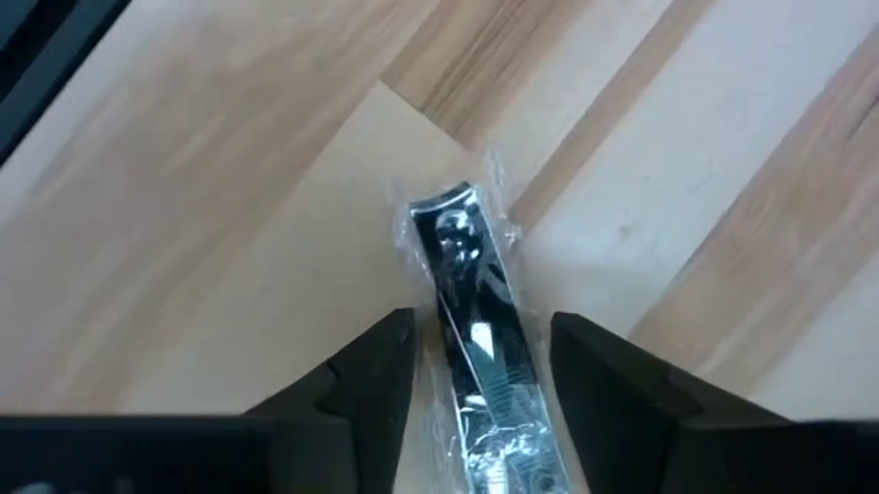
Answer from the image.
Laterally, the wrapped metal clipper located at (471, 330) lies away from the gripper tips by 0.3 cm to the left.
